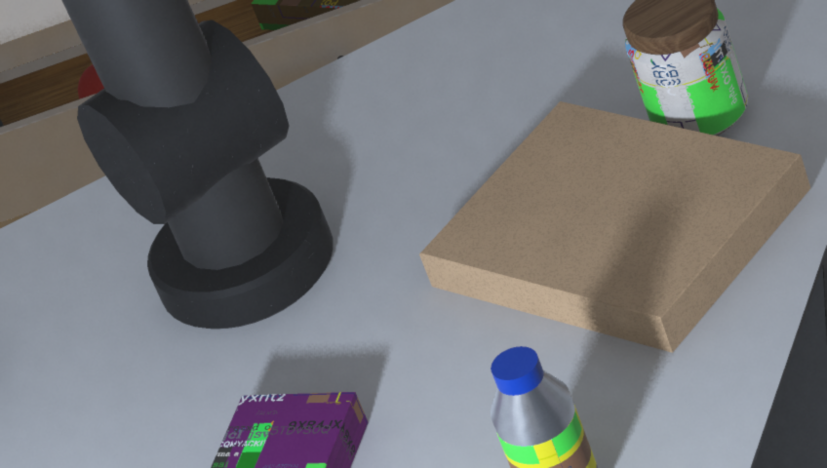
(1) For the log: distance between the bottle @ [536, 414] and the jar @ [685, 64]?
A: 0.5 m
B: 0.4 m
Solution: B
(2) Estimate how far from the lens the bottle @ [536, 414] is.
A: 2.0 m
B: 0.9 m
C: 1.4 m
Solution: A
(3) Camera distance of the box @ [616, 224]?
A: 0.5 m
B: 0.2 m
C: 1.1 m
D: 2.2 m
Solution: D
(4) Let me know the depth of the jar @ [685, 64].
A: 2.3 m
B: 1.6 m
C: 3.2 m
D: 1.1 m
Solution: A
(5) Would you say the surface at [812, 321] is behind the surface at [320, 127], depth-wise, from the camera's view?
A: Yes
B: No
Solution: B
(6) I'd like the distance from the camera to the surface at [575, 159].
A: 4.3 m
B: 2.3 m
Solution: B
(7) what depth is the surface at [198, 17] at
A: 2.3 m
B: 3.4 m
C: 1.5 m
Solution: B
